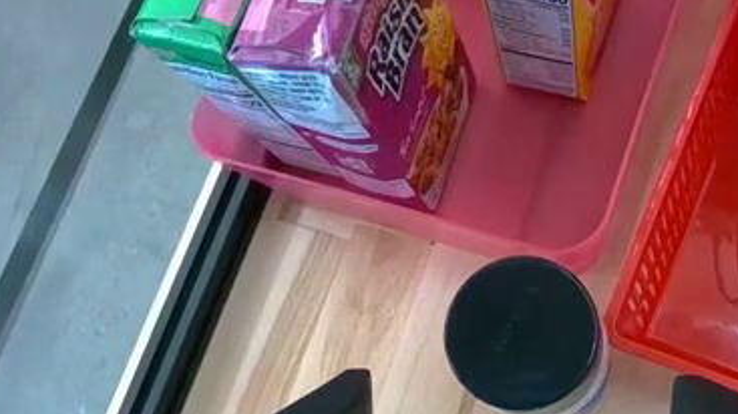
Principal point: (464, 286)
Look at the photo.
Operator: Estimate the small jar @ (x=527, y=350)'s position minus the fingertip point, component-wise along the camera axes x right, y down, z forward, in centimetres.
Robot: (0.8, -0.1, 7.2)
